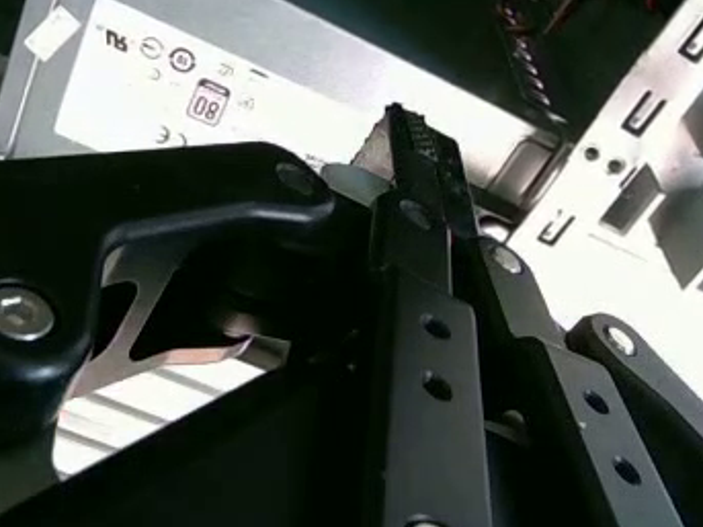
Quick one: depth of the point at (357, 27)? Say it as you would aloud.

Twenty centimetres

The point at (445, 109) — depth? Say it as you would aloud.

Twenty-one centimetres

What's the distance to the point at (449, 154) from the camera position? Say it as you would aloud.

Fifteen centimetres

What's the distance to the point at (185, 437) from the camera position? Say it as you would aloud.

Eight centimetres

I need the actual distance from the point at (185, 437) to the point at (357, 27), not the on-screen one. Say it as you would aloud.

Fifteen centimetres

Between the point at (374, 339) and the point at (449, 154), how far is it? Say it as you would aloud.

Seven centimetres

